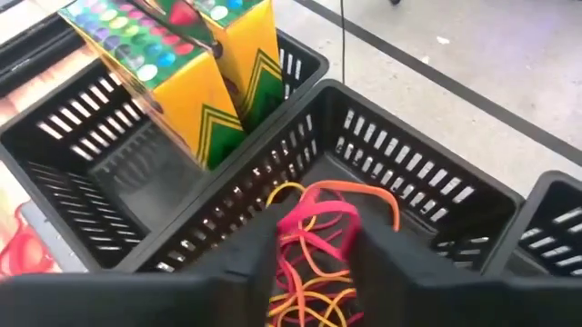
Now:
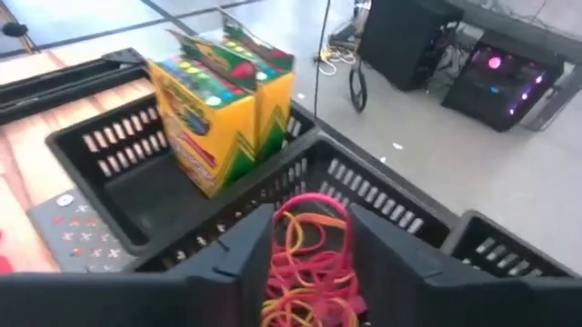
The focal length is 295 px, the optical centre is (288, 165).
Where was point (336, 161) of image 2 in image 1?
[352, 112]
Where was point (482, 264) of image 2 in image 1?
[560, 236]
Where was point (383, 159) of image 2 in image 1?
[426, 59]
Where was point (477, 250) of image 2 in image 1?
[557, 219]
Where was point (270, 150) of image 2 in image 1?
[264, 107]
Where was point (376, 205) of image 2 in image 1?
[409, 168]
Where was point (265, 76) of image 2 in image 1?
[225, 12]
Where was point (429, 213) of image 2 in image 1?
[482, 179]
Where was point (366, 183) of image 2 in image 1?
[393, 139]
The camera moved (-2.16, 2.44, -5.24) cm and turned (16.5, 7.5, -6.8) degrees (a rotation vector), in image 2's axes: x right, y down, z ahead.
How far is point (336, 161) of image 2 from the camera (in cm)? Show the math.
Same point in image 1: (352, 112)
Lens distortion: small
Corrected for the turn = (352, 112) rotated by (-16.5, -7.5, 6.8) degrees = (313, 203)
Shift in y = 203 - 161 = 42 px
Pixels from centre = 203 - 165 = 38 px
Depth = (focal length · move down - pixels from centre · move ahead) / shift = (295 · 2.44 - 38 · (-5.24)) / 42 = (719.8 - (-199.12)) / 42 = 918.92 / 42 = 21.9 cm
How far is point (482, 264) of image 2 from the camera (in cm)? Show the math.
Same point in image 1: (560, 236)
Lens distortion: small
Corrected for the turn = (560, 236) rotated by (-16.5, -7.5, 6.8) degrees = (510, 354)
Shift in y = 354 - 264 = 90 px
Pixels from centre = 354 - 165 = 189 px
Depth = (focal length · move down - pixels from centre · move ahead) / shift = (295 · 2.44 - 189 · (-5.24)) / 90 = (719.8 - (-990.36)) / 90 = 1710.16 / 90 = 19.0 cm
